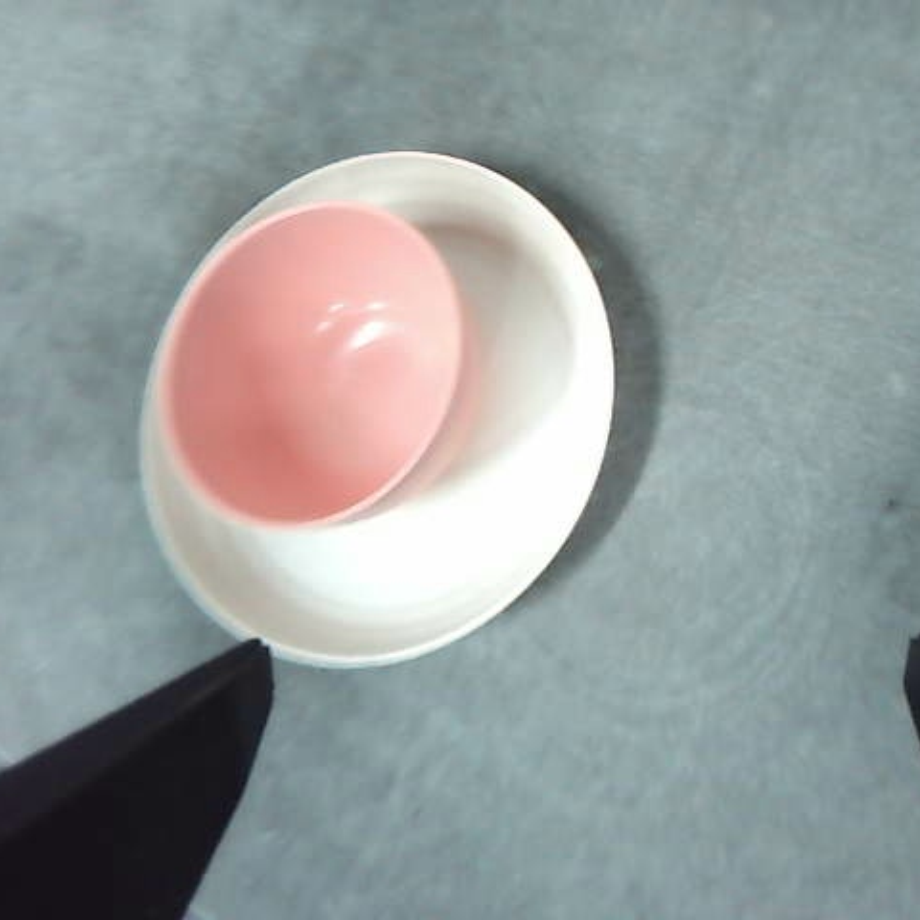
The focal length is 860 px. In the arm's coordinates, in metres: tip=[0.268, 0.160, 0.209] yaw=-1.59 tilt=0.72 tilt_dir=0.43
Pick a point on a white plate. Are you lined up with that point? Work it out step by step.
White plate: at (378, 589)
Going straight down, the gripper lands at: (778, 684)
Error right in the image ≈ -0.149 m
Error up in the image ≈ 0.034 m
Image right, in the arm's axes = (cos(yaw), sin(yaw)) = (cos(-1.59), sin(-1.59)) = (-0.019, -1.000)
Image up, in the arm's axes = (-sin(yaw), cos(yaw)) = (1.000, -0.019)
Move = error right · image right + error up · image up = -0.149 · (-0.019, -1.000) + 0.034 · (1.000, -0.019) = (0.037, 0.148) m
Target = tip + move = (0.268, 0.160) + (0.037, 0.148) = (0.305, 0.308) m
Distance to move = √(0.037² + 0.148²) = 0.153 m
Lined up (within 0.02 m)? 0.153 ≥ 0.02, so no
